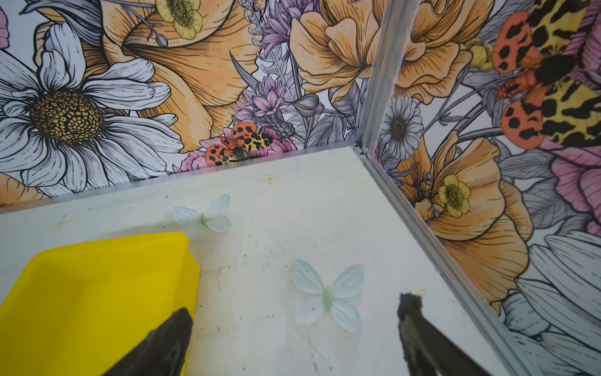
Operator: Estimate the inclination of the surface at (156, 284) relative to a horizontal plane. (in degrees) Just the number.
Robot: 5
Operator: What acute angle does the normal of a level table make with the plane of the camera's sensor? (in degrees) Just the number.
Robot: 45
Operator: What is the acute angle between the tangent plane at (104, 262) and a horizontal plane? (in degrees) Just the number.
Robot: 89
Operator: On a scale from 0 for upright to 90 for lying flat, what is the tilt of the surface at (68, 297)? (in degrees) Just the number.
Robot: 1
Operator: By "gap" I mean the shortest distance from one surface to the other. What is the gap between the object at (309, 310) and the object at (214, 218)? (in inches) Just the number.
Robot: 5
